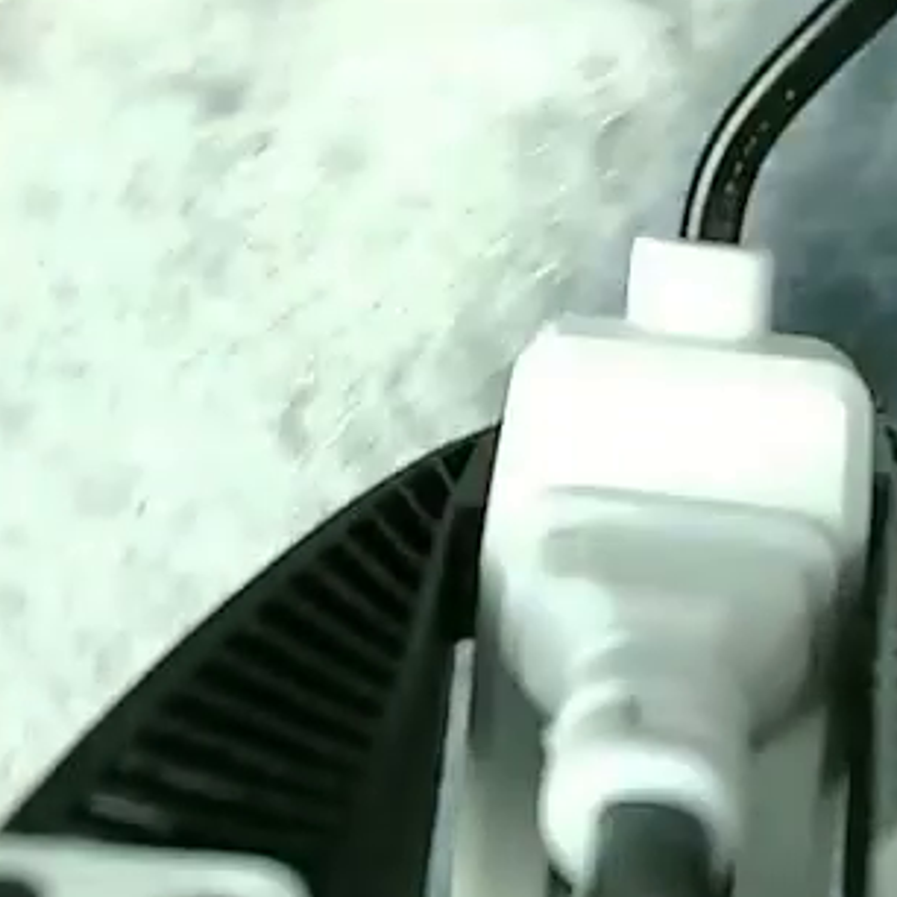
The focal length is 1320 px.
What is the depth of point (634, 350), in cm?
10.7
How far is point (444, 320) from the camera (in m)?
0.136
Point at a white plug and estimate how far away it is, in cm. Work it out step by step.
Location: (681, 491)
Edges: (485, 541), (842, 592)
Span in pixels = √((842 − 485)² + (592 − 541)²) = 361 px
Physical span ≈ 2.8 cm
Distance from the camera = focal length × physical span / span in pixels = 1320 × 2.8 / 361 = 10.2 cm
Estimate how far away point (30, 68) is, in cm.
12.7
